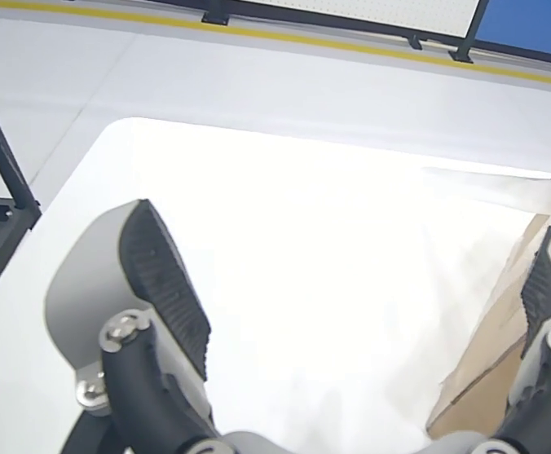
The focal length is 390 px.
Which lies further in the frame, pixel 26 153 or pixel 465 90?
pixel 465 90

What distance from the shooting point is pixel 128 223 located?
11.0 centimetres

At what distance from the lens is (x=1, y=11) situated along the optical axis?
6.658ft

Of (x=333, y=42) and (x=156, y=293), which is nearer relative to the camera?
(x=156, y=293)

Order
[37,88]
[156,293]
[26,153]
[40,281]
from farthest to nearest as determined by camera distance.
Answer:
[37,88] > [26,153] > [40,281] > [156,293]

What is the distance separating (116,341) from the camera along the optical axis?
0.09m

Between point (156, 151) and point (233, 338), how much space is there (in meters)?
0.24

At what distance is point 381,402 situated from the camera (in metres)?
0.28

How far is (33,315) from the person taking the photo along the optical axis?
0.32 m

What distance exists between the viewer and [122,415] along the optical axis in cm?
8.2

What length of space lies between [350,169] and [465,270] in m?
0.18

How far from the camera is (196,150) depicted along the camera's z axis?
1.499ft

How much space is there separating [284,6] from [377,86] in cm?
74.4

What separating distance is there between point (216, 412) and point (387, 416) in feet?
0.39

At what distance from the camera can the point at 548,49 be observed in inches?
84.34

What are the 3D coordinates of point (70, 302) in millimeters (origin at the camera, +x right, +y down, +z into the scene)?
(-47, 18, 100)

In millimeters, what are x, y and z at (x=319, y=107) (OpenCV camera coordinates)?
(196, -538, 1723)

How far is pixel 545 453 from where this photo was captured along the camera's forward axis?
60 mm

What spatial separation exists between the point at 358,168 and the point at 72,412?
0.35 meters

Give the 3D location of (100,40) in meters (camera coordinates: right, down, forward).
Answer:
(-0.811, -0.868, 1.917)

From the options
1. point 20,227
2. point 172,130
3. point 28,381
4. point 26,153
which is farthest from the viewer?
point 26,153

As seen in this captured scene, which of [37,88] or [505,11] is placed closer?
[37,88]

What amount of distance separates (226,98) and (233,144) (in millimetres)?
1324
